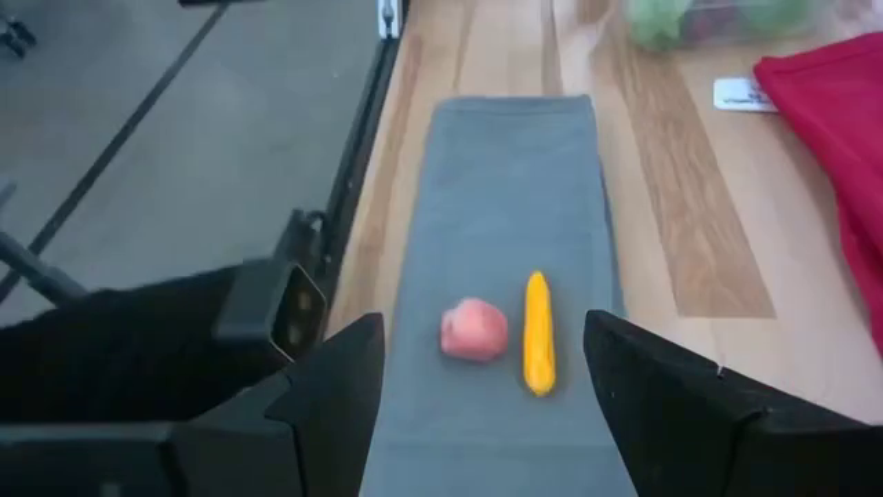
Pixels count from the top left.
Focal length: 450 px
How far is the red cloth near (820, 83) from my fingertips (cm)? Spell it out.
Answer:
Thirty-three centimetres
